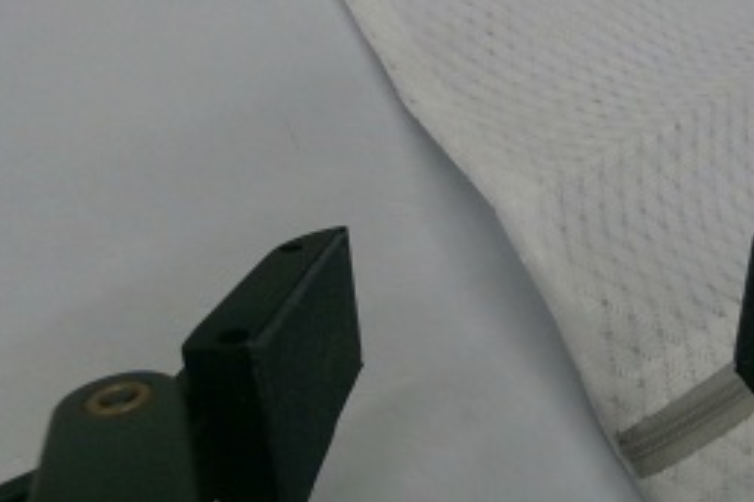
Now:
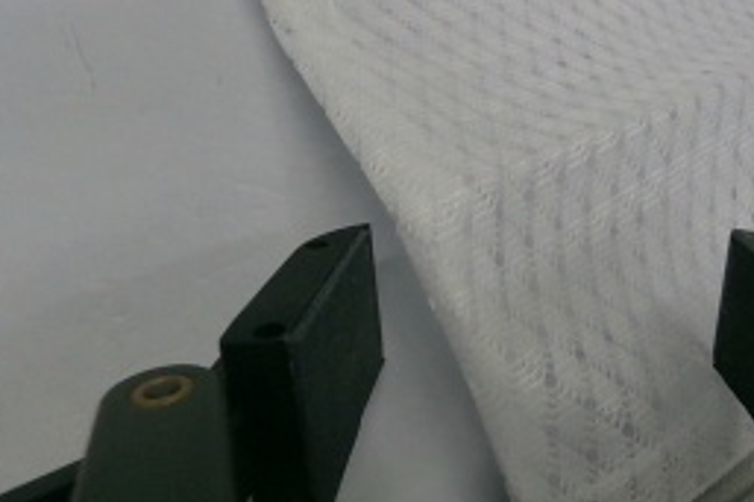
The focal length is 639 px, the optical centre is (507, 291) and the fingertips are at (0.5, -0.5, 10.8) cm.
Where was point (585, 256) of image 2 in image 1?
[623, 226]
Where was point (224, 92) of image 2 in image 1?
[374, 145]
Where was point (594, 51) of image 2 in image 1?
[620, 89]
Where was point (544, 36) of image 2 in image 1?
[583, 84]
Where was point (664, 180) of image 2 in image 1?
[676, 171]
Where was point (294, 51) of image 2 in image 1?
[417, 112]
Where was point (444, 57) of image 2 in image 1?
[515, 106]
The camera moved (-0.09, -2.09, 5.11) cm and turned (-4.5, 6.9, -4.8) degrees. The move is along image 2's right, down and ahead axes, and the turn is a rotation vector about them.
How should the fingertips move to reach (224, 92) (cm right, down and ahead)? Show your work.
Match in image 1: (374, 145)
Lens distortion: small
With the camera's turn undone = (374, 145) rotated by (4.5, -6.9, 4.8) degrees = (303, 71)
Disparity in x = 303 - 224 = 79 px
Pixels from centre = 303 - 507 = -204 px
Depth = (focal length * move right - pixels from centre * move ahead) / disparity = (639 * (-0.09) - (-204) * 5.11) / 79 = (-57.51 - (-1042.44)) / 79 = 984.93 / 79 = 12.5 cm
Right of the camera = (x - centre x) * depth / focal length = (224 - 507) * 12.5 / 639 = -5.5 cm
Down from the camera = (y - centre y) * depth / focal length = (92 - 291) * 12.5 / 639 = -3.9 cm
Offset = (right, down, depth) - fingertips = (-5.5, -3.9, 12.5) - (0.5, -0.5, 10.8) = (-6.0, -3.4, 1.7) cm
Between the fingers? no
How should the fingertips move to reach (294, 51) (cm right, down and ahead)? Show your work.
Match in image 1: (417, 112)
Lens distortion: small
With the camera's turn undone = (417, 112) rotated by (4.5, -6.9, 4.8) degrees = (352, 41)
Disparity in x = 352 - 294 = 58 px
Pixels from centre = 352 - 507 = -155 px
Depth = (focal length * move right - pixels from centre * move ahead) / disparity = (639 * (-0.09) - (-155) * 5.11) / 58 = (-57.51 - (-792.05)) / 58 = 734.54 / 58 = 12.7 cm
Right of the camera = (x - centre x) * depth / focal length = (294 - 507) * 12.7 / 639 = -4.2 cm
Down from the camera = (y - centre y) * depth / focal length = (51 - 291) * 12.7 / 639 = -4.8 cm
Offset = (right, down, depth) - fingertips = (-4.2, -4.8, 12.7) - (0.5, -0.5, 10.8) = (-4.7, -4.3, 1.9) cm
Between the fingers? no
